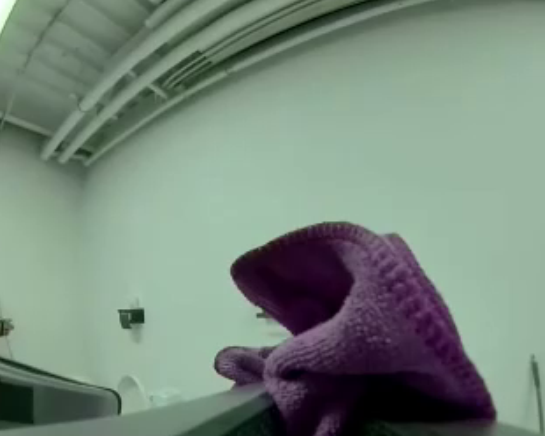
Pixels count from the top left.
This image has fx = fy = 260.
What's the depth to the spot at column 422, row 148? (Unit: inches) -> 40.2 inches
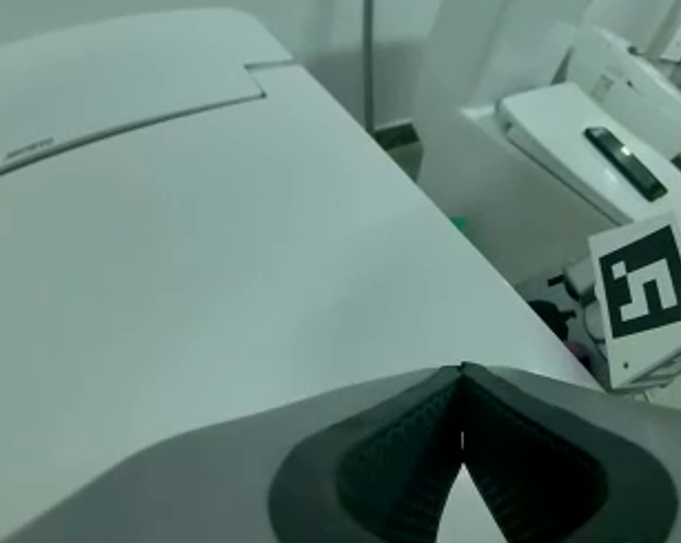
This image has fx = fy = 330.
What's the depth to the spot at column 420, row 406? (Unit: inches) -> 3.5 inches
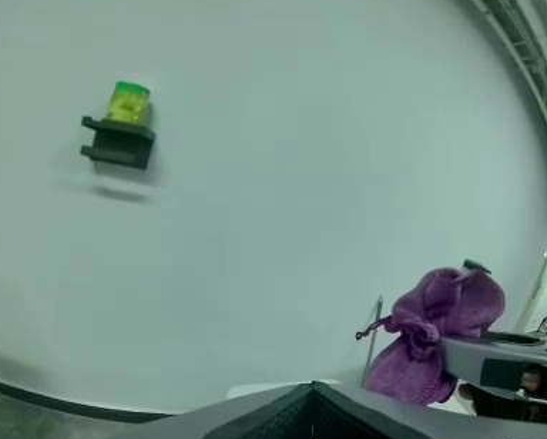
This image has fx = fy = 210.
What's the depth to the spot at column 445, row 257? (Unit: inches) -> 37.1 inches
